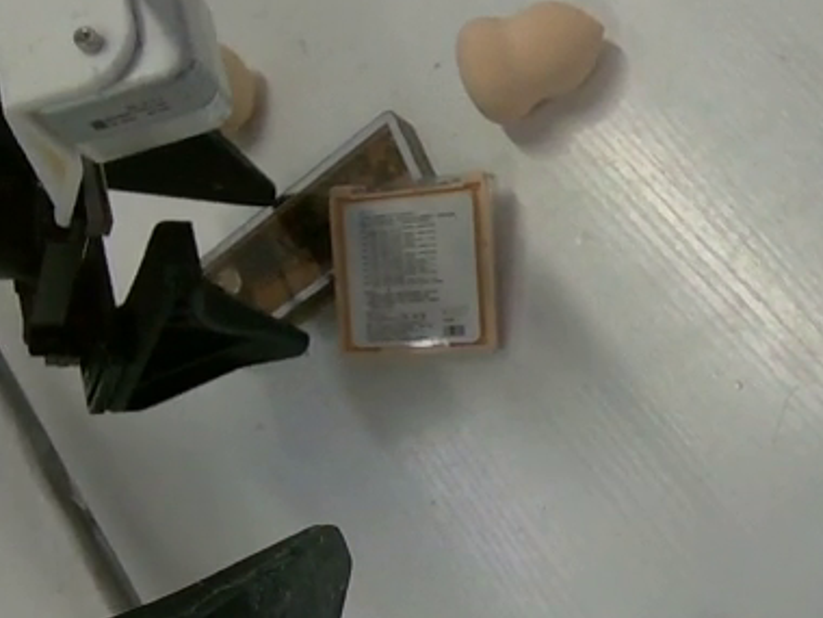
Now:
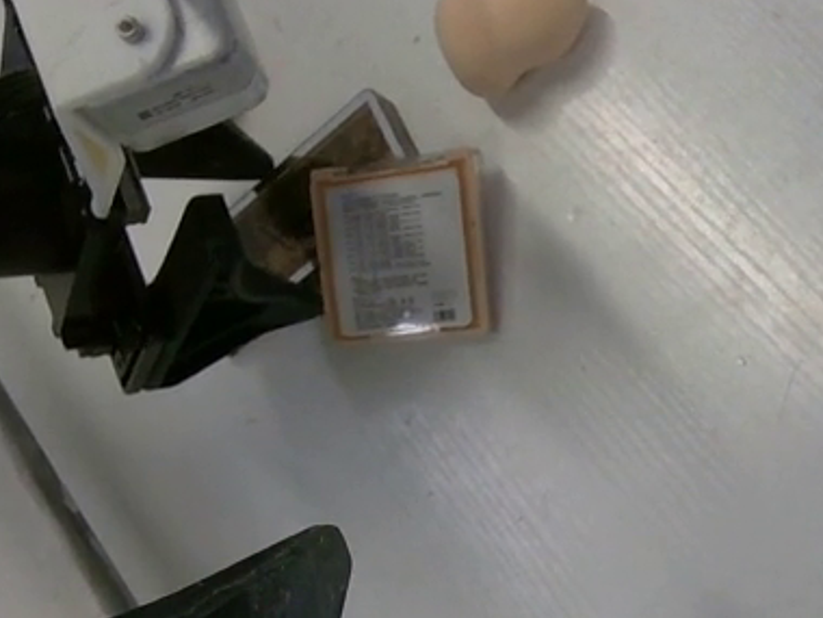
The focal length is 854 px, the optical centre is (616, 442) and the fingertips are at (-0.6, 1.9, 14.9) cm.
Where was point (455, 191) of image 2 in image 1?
[469, 213]
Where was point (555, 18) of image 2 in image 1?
[571, 51]
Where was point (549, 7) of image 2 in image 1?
[566, 41]
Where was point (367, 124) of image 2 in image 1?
[386, 145]
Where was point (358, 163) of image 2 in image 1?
[376, 182]
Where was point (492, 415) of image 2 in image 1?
[496, 429]
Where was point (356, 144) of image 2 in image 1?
[375, 163]
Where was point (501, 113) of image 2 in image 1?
[516, 140]
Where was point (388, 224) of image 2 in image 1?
[403, 241]
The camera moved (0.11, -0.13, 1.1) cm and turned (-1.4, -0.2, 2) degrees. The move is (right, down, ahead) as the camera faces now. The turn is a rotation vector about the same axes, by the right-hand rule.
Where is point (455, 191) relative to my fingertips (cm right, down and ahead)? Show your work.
Same point in image 1: (469, 213)
Lens distortion: small
With the camera's turn undone = (469, 213) rotated by (1.4, 0.2, -2) degrees = (463, 196)
Shift in x = 463 − 455 = 8 px, too small to triangulate
Depth by eye ≈ 31.8 cm
Right of the camera = (x − centre x) × depth / focal length = (455 − 616) × 31.8 / 854 = -6.0 cm
Down from the camera = (y − centre y) × depth / focal length = (191 − 442) × 31.8 / 854 = -9.3 cm
From the fingertips = (right, down, depth) − fingertips = (-6.0, -9.3, 31.8) − (-0.6, 1.9, 14.9) = (-5.4, -11.2, 16.9) cm
Between the fingers? no
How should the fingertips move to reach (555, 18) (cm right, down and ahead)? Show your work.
Same point in image 1: (571, 51)
Lens distortion: small, but the point shifts too little to triangulate reliably
Depth by eye ≈ 30.2 cm
Right of the camera = (x − centre x) × depth / focal length = (555 − 616) × 30.2 / 854 = -2.2 cm
Down from the camera = (y − centre y) × depth / focal length = (18 − 442) × 30.2 / 854 = -15.0 cm
From the fingertips = (right, down, depth) − fingertips = (-2.2, -15.0, 30.2) − (-0.6, 1.9, 14.9) = (-1.6, -16.9, 15.3) cm
Between the fingers? no
